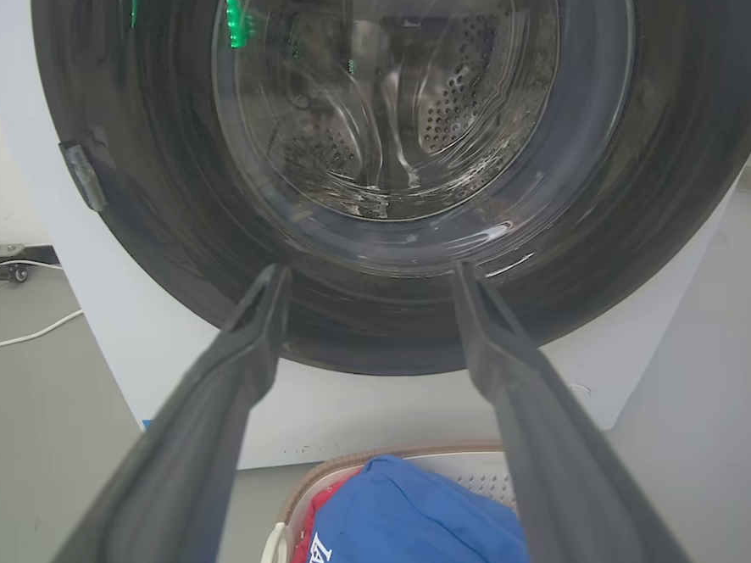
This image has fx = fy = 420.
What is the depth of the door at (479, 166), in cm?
30.1
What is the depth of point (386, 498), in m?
0.39
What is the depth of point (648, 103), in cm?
30.1
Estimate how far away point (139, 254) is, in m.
0.31
